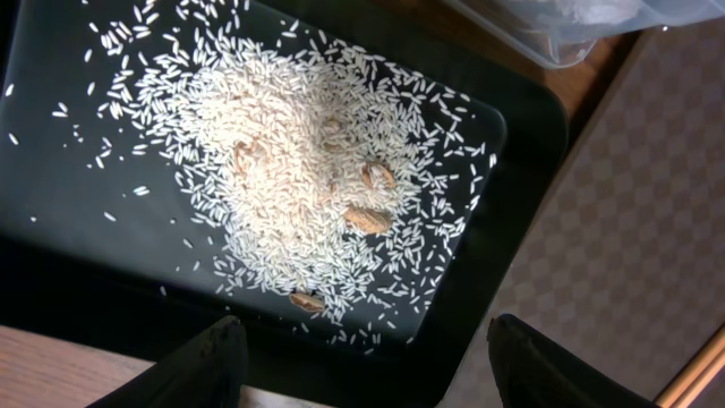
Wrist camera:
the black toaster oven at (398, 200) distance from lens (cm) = Not in frame
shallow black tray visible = Yes
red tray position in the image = Not in view
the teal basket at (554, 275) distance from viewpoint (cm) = Teal basket not found
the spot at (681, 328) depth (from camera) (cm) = 25
